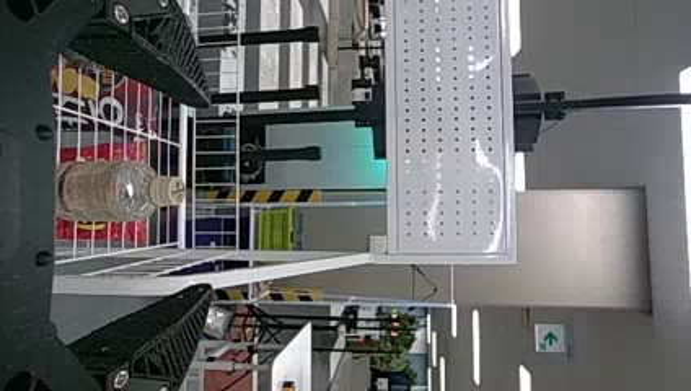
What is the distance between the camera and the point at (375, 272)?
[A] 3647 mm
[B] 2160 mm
[B]
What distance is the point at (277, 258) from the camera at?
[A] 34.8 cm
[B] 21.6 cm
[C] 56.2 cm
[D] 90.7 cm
[C]
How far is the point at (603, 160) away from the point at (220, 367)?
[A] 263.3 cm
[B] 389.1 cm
[A]
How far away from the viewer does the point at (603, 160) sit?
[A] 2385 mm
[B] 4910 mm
[A]
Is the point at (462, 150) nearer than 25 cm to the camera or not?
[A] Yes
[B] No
[B]
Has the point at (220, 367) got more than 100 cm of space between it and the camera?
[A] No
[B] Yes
[B]
